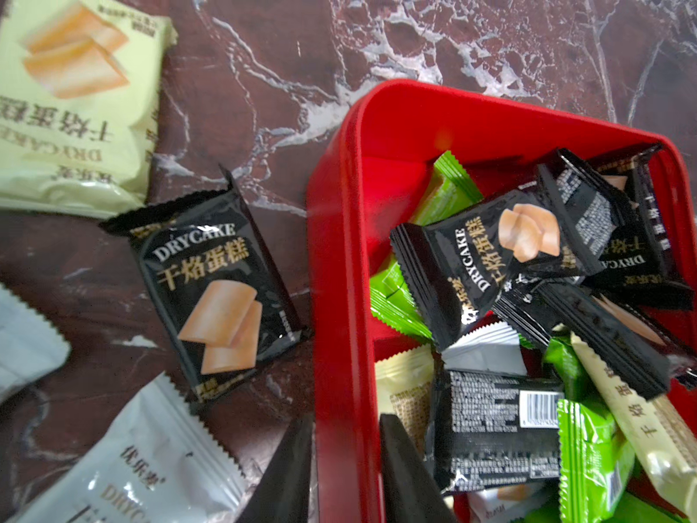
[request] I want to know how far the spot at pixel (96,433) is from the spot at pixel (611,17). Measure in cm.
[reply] 42.8
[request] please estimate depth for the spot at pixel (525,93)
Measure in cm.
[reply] 20.4
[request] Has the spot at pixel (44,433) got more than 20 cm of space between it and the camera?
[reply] Nope.
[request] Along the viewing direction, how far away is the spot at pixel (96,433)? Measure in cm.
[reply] 10.4
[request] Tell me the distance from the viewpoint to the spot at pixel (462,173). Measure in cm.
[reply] 15.3
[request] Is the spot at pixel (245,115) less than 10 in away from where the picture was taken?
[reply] Yep.
